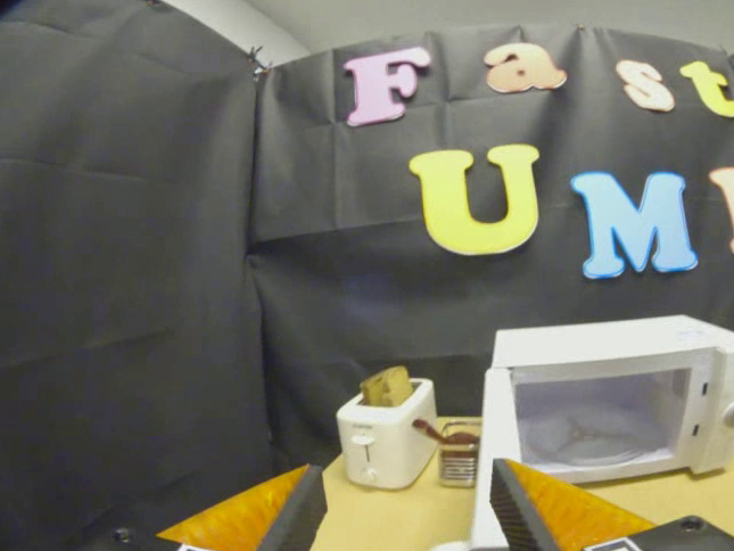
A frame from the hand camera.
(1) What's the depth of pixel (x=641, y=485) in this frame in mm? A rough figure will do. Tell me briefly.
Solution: Roughly 371 millimetres.
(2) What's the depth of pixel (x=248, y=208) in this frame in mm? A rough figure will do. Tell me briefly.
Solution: Roughly 1027 millimetres.
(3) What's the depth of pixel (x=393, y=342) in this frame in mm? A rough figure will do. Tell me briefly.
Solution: Roughly 927 millimetres.
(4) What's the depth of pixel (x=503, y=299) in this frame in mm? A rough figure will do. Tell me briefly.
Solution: Roughly 869 millimetres.
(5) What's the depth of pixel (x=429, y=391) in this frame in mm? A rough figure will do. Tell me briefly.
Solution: Roughly 686 millimetres.
